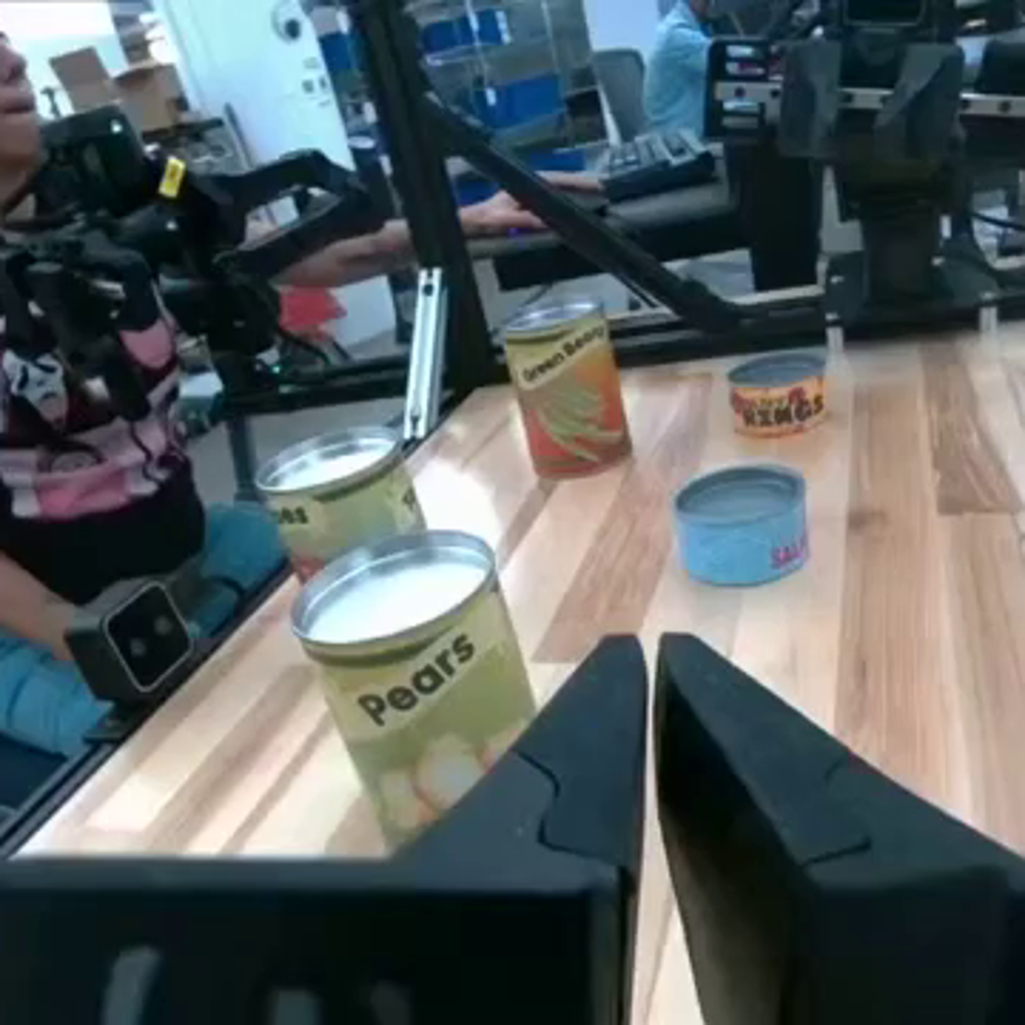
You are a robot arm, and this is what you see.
1. Mirror the photo across its vertical centre line. From the orange can located at 556,340, which way is the blue can located at 738,508 now, right or left?
left
2. If the camera pans right, will the blue can located at 738,508 drift toward the middle of the frame?
yes
3. Were the photo printed and hung upside down on a wall, which of the orange can located at 556,340 or the blue can located at 738,508 would be seen nearer the floor?
the orange can
